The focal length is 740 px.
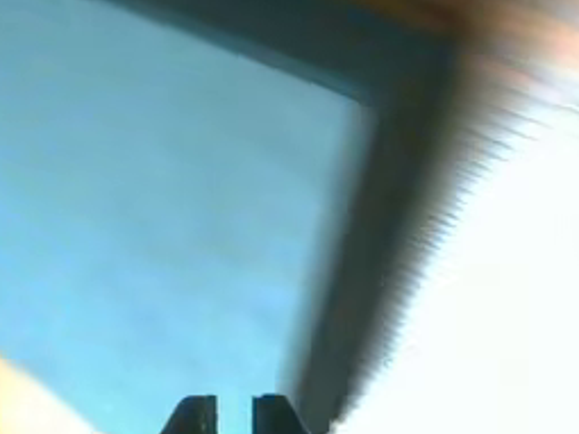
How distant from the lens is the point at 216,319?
246 mm

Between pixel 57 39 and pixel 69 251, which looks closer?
pixel 57 39

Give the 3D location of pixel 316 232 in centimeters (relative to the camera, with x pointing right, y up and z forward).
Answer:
(0.7, -0.4, 21.6)

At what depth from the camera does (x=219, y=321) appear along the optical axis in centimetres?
24.6

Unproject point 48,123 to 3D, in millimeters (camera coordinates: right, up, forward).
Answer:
(-86, 33, 255)

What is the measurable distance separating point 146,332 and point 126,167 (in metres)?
0.063

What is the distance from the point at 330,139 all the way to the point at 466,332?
5.05 inches

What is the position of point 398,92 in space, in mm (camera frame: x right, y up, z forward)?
(31, 36, 216)

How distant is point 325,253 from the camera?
0.221m

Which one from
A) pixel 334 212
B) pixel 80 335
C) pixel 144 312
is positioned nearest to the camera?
pixel 334 212

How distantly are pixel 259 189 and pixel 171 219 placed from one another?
3.8 centimetres

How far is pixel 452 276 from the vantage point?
29.0 centimetres

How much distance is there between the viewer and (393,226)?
0.930 ft

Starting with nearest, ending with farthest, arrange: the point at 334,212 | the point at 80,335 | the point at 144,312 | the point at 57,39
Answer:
1. the point at 334,212
2. the point at 57,39
3. the point at 144,312
4. the point at 80,335

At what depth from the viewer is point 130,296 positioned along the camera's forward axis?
264mm

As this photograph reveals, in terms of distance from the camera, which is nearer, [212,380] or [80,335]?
[212,380]

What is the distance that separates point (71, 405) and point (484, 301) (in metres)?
0.172

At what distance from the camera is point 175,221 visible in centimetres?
24.1

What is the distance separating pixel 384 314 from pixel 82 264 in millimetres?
125

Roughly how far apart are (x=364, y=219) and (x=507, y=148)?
0.208 feet

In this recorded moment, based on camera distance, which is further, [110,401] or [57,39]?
[110,401]

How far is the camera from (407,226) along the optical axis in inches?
11.51

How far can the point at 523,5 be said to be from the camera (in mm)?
243
